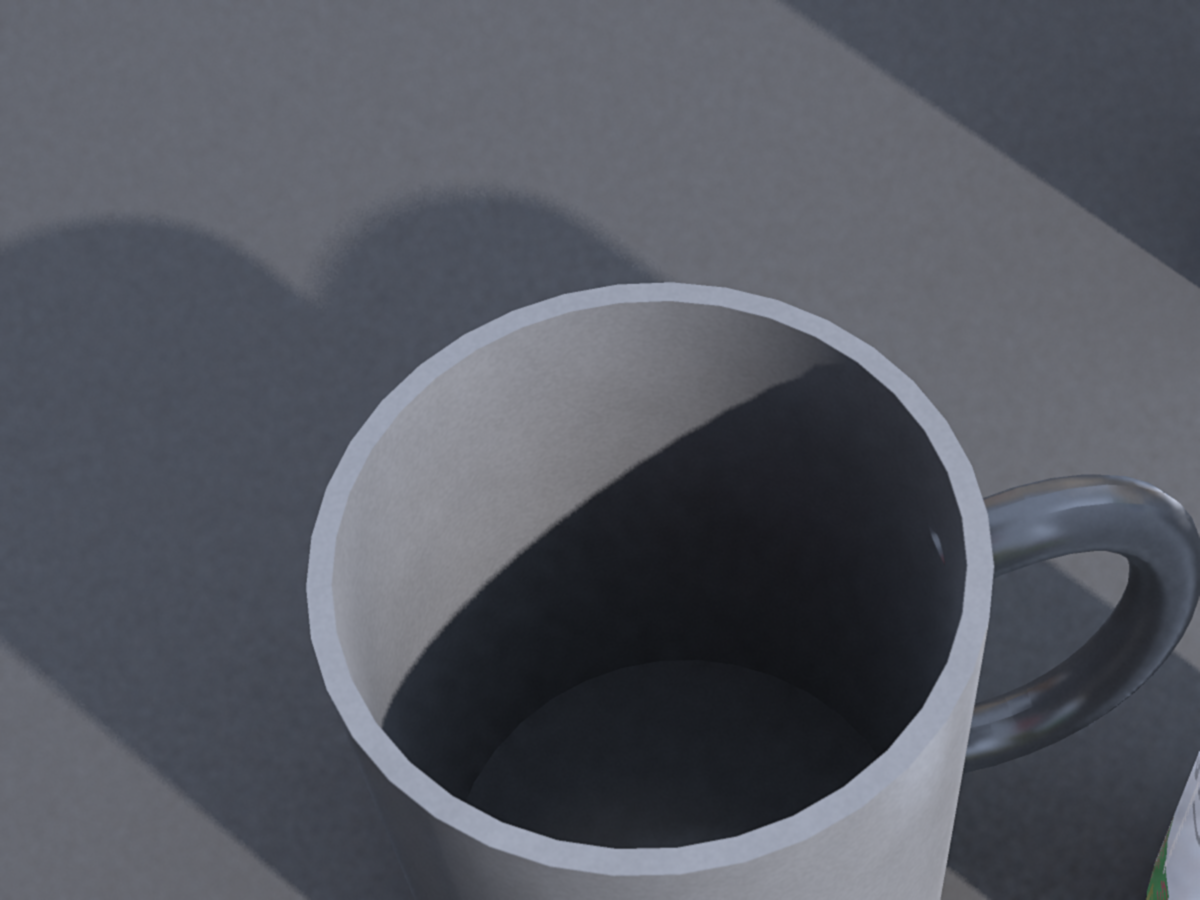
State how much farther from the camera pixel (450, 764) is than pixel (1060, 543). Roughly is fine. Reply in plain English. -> Pixel (450, 764) is more remote from the camera than pixel (1060, 543) by 6 cm.
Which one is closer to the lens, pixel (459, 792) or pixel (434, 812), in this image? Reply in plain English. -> Of pixel (459, 792) and pixel (434, 812), nearest the camera position is pixel (434, 812).
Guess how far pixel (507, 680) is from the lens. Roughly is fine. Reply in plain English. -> The estimated depth of pixel (507, 680) from the camera is 32 cm.
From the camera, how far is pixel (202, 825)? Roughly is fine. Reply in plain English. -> In this image, the depth of pixel (202, 825) is roughly 33 cm.
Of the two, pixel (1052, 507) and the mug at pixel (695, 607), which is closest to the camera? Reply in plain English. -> In this photo, of pixel (1052, 507) and the mug at pixel (695, 607), the one closer to the camera is pixel (1052, 507).
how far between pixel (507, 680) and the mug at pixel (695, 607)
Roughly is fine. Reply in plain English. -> The real-world distance between pixel (507, 680) and the mug at pixel (695, 607) is approximately 3 cm.
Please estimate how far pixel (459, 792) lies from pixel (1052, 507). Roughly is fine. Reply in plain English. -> The Euclidean distance from pixel (459, 792) to pixel (1052, 507) measures 12 cm.
